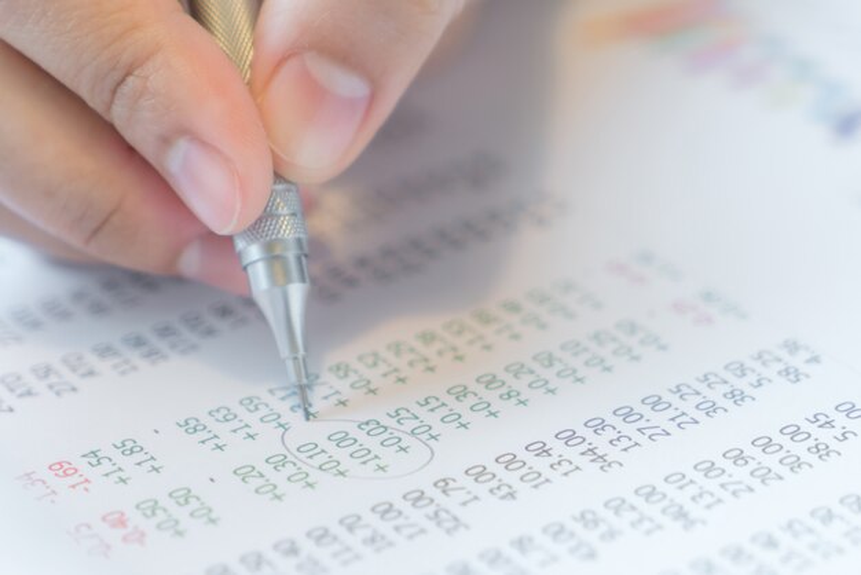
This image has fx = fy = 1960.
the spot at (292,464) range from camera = 25 cm.
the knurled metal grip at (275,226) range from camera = 26 cm.
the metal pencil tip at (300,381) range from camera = 26 cm.
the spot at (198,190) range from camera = 26 cm.
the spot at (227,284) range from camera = 28 cm.
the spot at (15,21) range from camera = 26 cm.
